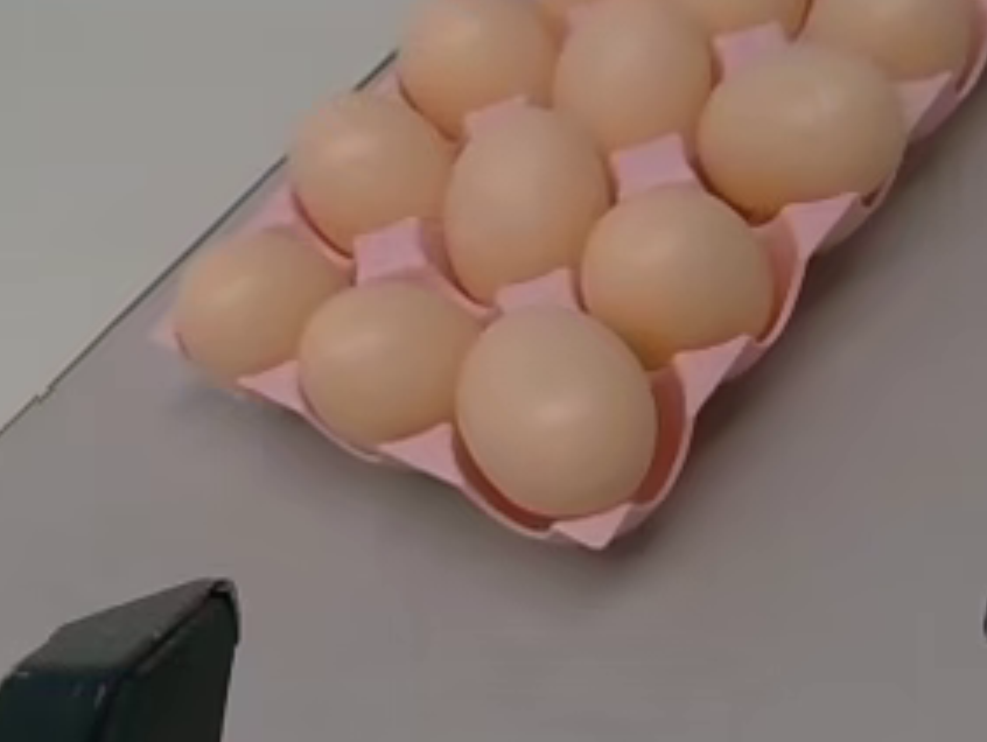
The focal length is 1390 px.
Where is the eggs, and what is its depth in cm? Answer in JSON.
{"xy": [561, 411], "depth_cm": 27.8}
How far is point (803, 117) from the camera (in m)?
0.292
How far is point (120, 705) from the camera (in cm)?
7.4
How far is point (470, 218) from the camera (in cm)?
30.8
